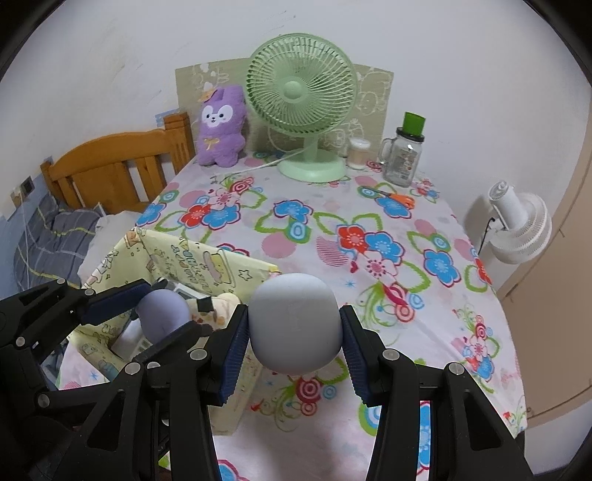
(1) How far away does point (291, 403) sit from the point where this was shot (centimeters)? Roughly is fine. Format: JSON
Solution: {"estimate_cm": 20}
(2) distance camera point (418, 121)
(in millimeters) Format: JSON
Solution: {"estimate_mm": 393}
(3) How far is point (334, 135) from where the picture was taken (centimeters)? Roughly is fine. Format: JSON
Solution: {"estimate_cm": 57}
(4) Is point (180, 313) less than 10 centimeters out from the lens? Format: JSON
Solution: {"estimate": false}
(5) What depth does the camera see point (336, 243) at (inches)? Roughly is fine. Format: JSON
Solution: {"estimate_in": 14}
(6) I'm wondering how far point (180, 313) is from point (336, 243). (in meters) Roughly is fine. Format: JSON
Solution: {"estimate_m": 0.27}
